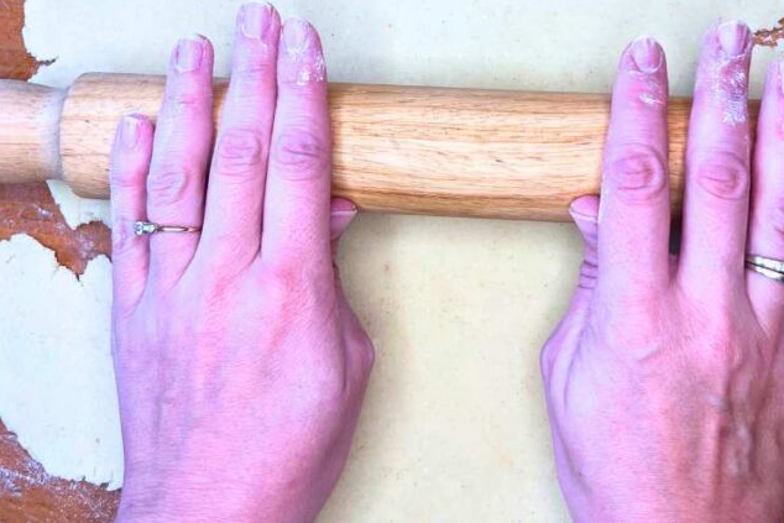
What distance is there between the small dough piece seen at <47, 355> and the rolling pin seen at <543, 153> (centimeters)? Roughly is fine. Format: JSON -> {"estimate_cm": 22}
